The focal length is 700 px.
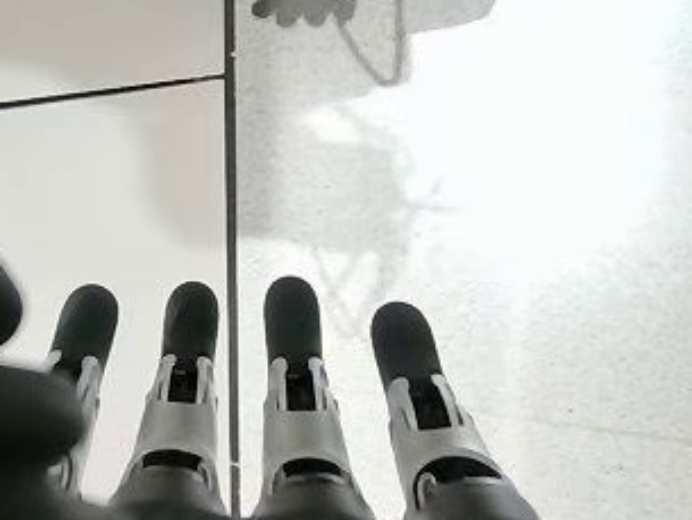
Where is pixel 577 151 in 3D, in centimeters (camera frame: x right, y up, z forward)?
(18.4, 9.2, 62.6)

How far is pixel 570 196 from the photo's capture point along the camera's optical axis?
2.091 ft

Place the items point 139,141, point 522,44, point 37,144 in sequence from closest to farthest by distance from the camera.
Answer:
1. point 37,144
2. point 139,141
3. point 522,44

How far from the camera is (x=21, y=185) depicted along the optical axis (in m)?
0.305

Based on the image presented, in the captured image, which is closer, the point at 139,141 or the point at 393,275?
the point at 139,141

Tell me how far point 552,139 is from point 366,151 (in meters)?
0.149

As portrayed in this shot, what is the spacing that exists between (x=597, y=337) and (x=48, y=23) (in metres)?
0.528

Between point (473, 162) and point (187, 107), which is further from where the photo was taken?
point (473, 162)

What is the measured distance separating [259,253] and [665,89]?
36.0 cm

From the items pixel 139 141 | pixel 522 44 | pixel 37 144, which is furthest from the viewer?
pixel 522 44

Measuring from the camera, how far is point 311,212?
0.670 metres

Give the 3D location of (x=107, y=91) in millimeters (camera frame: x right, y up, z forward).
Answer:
(-134, 95, 381)

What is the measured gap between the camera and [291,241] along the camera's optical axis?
0.682m

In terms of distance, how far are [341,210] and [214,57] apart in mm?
200

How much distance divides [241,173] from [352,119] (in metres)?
0.118

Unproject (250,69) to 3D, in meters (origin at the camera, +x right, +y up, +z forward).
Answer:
(-0.086, 0.175, 0.635)

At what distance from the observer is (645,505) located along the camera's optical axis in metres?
0.715

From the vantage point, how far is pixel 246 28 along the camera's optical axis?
24.57 inches

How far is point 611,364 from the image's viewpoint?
0.679 m

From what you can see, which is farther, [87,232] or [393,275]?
[393,275]

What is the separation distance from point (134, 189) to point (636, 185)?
0.411 m

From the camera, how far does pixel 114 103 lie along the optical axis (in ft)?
1.263

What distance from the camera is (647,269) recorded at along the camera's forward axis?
0.650 m
